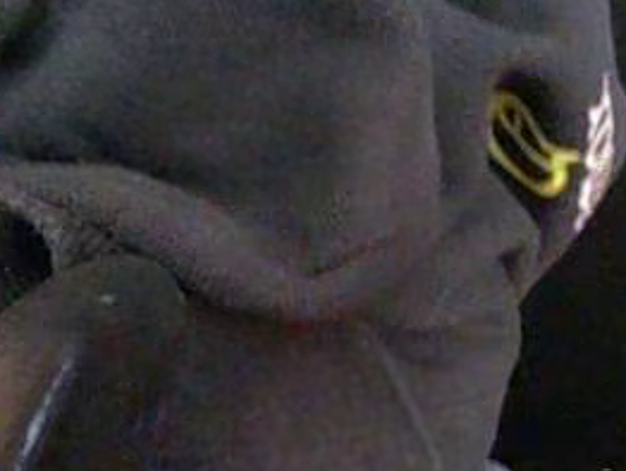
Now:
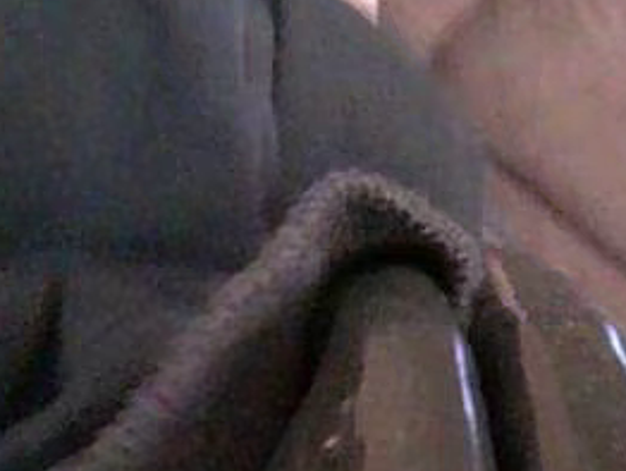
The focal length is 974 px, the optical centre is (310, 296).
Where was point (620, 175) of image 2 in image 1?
out of view
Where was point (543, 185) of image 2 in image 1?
out of view
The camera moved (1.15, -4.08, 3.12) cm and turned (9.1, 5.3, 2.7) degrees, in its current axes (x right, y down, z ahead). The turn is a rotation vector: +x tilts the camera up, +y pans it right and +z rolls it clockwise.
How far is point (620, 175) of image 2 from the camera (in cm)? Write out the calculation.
In image 1: out of view, so can't triangulate
Depth ≈ 78.6 cm
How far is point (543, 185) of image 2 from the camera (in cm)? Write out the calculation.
In image 1: out of view, so can't triangulate
Depth ≈ 81.6 cm
